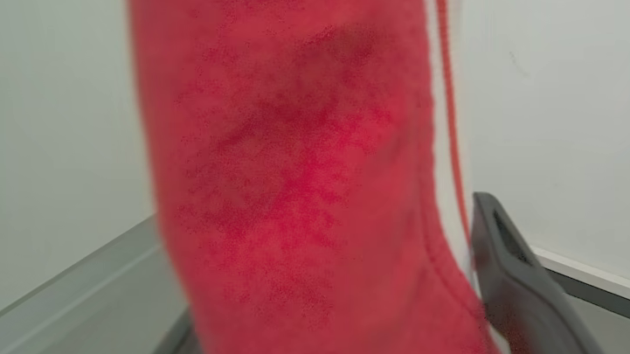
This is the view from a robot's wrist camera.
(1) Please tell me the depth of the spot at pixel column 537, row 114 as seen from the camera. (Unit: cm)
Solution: 53.4 centimeters
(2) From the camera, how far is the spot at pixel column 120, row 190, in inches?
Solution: 31.2 inches
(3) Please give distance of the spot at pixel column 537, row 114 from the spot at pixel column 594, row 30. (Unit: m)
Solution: 0.132 meters
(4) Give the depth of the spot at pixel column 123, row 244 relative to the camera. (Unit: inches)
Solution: 32.5 inches
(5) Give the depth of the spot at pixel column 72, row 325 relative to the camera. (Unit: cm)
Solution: 76.3 centimeters
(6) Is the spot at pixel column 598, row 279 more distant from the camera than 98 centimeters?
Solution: No
